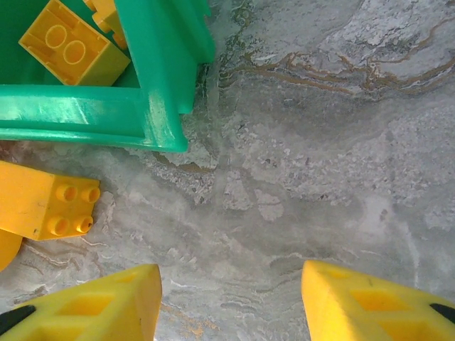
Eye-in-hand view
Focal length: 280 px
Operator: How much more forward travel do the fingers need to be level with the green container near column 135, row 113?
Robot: Roughly 40 mm.
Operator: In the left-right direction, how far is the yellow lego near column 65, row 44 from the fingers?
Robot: 87 mm to the left.
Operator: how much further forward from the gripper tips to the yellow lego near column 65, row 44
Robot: Roughly 91 mm.
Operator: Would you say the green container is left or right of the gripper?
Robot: Left.
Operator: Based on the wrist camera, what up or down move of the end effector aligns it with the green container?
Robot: 46 mm up.
